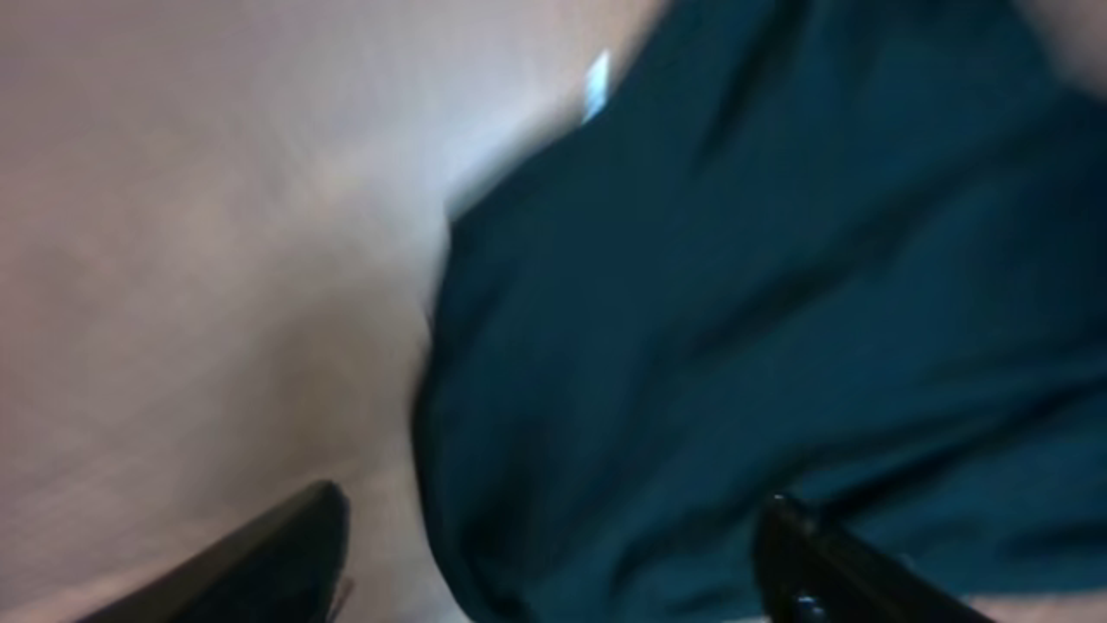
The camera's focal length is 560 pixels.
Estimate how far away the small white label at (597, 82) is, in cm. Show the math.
True span: about 2.7 cm
Edges: (595, 115), (599, 53)
Apparent span = sqrt((599 - 595)^2 + (115 - 53)^2) = 62 px
Distance from the camera = focal length * true span / apparent span = 560 * 2.7 / 62 = 24.4 cm
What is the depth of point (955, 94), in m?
0.29
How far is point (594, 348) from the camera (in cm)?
25.4
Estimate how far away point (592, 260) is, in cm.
25.2
